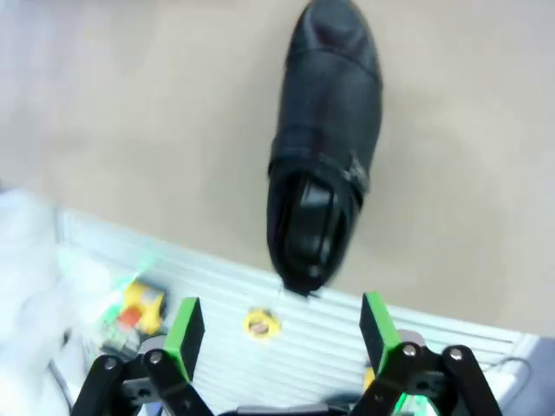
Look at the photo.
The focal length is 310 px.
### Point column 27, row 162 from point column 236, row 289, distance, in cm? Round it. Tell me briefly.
Approximately 44 centimeters.

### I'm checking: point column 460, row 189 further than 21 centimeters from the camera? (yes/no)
yes

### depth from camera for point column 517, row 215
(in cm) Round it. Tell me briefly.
Somewhere near 27 centimeters.

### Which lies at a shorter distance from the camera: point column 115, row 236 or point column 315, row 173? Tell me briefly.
point column 315, row 173

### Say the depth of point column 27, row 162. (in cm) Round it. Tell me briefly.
Point column 27, row 162 sits about 41 centimeters away.

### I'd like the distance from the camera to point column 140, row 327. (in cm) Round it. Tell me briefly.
60 centimeters or so.

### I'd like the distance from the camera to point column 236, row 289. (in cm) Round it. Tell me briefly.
Close to 55 centimeters.

